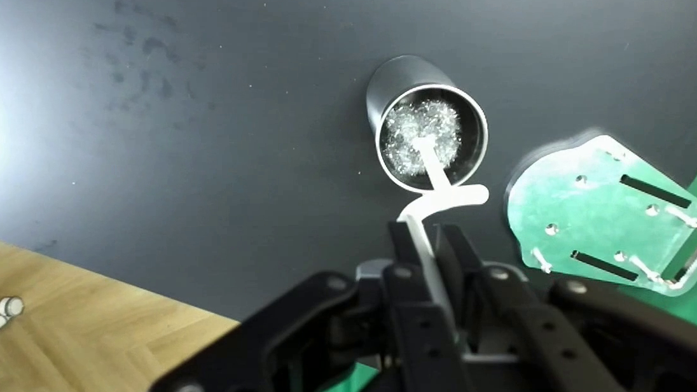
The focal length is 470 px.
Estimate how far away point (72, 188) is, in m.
0.637
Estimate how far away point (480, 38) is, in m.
0.542
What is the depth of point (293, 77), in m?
0.569
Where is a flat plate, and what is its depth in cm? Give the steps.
Location: (603, 226)
Edge pixels: (518, 168), (695, 284)
Apparent size = sqrt((695 - 518)^2 + (284 - 168)^2) = 212 px
Physical size: about 29.1 cm
Depth = focal length * physical size / apparent size = 470 * 29.1 / 212 = 64.5 cm
